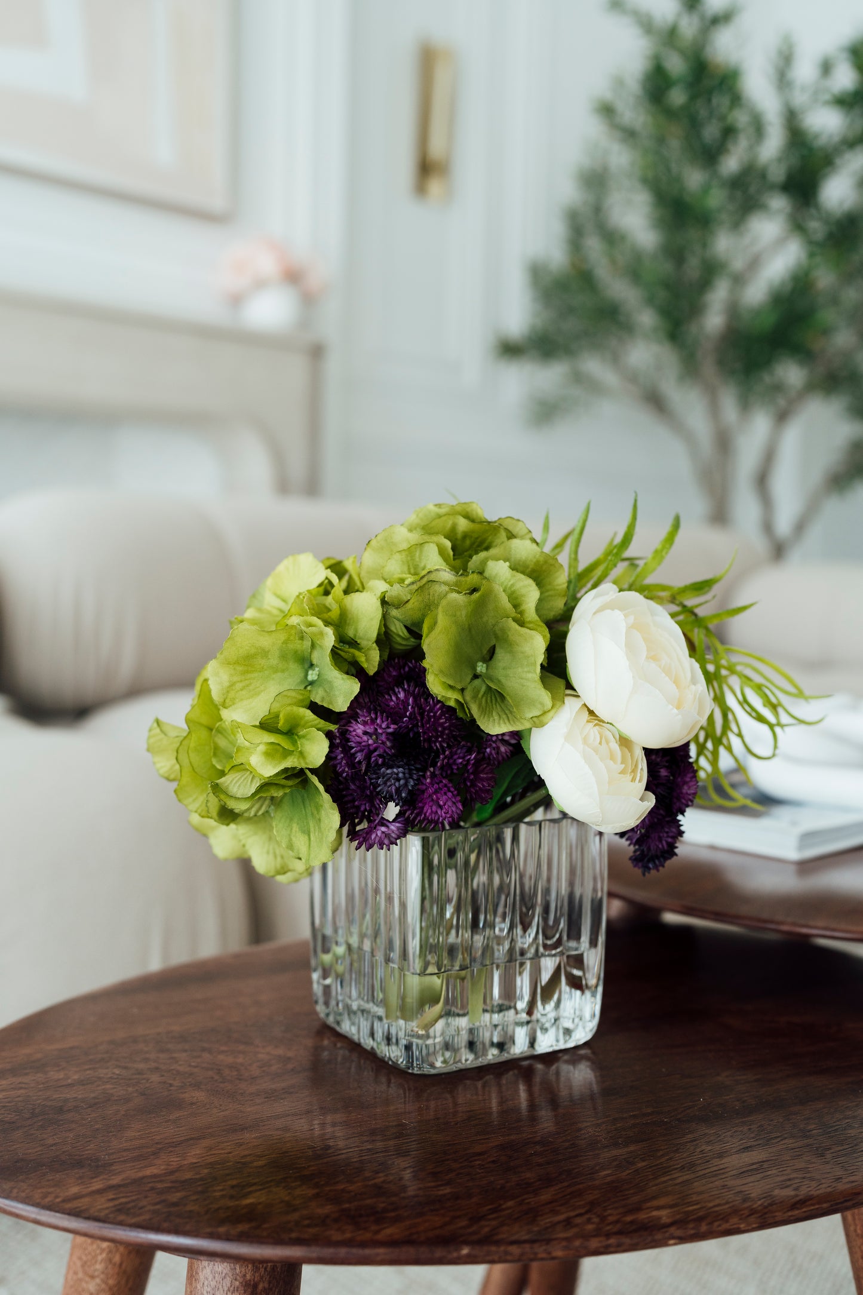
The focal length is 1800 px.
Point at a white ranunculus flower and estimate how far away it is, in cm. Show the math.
Pixel: (635, 667)
Edges: (584, 596), (688, 740)
Size in pixels = √((688 − 584)² + (740 − 596)²) = 178 px
Actual size ≈ 7.2 cm
Depth = focal length × actual size / size in pixels = 1800 × 7.2 / 178 = 72.8 cm
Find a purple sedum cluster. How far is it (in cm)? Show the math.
Pixel: (408, 759)
Edges: (348, 835), (450, 706)
Size in pixels = √((450 − 348)² + (835 − 706)²) = 164 px
Actual size ≈ 6.7 cm
Depth = focal length × actual size / size in pixels = 1800 × 6.7 / 164 = 73.5 cm
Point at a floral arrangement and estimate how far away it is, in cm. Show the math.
Pixel: (463, 694)
Edges: (153, 730), (784, 674)
Size in pixels = √((784 − 153)² + (730 − 674)²) = 633 px
Actual size ≈ 26.1 cm
Depth = focal length × actual size / size in pixels = 1800 × 26.1 / 633 = 74.2 cm
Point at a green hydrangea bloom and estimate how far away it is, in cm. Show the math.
Pixel: (322, 656)
Edges: (179, 799), (536, 543)
Size in pixels = √((536 − 179)² + (799 − 543)²) = 439 px
Actual size ≈ 18.1 cm
Depth = focal length × actual size / size in pixels = 1800 × 18.1 / 439 = 74.2 cm
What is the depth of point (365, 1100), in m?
0.75
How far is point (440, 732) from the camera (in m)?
0.73
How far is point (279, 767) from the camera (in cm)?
72.8
